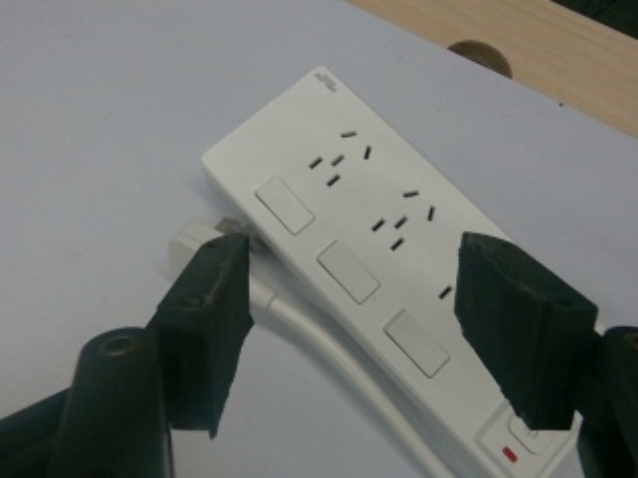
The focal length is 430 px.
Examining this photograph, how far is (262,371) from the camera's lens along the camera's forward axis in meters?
0.21

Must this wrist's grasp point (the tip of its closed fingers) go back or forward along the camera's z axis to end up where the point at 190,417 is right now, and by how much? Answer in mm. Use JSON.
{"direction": "back", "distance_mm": 40}

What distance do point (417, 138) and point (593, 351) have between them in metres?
0.20

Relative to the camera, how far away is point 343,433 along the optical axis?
0.20 metres

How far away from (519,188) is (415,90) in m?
0.08

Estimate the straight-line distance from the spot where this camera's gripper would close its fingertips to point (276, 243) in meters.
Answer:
0.10

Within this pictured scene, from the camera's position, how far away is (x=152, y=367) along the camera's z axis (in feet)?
0.21

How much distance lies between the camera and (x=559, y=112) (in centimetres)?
25.9

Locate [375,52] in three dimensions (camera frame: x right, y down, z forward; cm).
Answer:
(3.5, -11.5, 26.6)

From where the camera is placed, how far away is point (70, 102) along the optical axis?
0.25 m

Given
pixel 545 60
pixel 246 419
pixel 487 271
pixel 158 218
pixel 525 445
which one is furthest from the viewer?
pixel 545 60

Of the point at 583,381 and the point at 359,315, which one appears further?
the point at 359,315

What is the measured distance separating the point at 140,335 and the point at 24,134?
0.758ft

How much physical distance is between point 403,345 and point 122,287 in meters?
0.14

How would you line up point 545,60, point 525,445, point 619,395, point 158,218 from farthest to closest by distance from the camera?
point 545,60 > point 158,218 > point 525,445 > point 619,395

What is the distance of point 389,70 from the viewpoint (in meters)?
0.26

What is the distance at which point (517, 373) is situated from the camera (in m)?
0.08

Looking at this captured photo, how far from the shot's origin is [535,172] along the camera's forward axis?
0.811 ft

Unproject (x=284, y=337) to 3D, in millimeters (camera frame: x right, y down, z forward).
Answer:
(-17, 49, 215)

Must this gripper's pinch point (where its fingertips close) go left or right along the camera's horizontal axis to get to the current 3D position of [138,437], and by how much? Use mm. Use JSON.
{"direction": "left", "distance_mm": 29}

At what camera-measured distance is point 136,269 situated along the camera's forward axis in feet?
0.72

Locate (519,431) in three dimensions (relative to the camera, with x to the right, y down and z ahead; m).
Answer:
(0.084, 0.080, 0.181)

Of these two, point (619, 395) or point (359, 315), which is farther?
point (359, 315)

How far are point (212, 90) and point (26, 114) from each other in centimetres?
10.6

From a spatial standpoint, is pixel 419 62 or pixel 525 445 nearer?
pixel 525 445

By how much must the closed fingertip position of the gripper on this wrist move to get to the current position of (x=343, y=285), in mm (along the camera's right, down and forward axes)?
(4, 15, 85)
